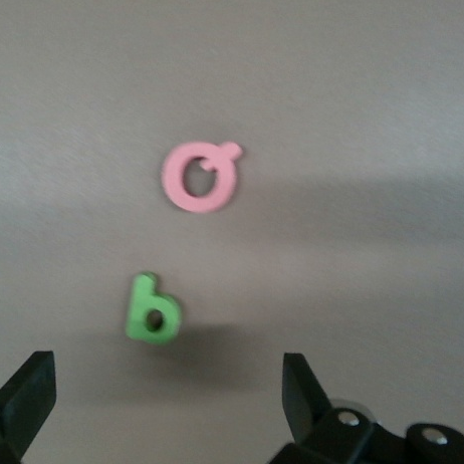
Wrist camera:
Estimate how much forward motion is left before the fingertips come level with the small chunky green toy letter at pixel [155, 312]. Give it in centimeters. about 3.4 cm
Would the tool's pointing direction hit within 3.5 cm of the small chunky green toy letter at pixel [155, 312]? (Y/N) Y
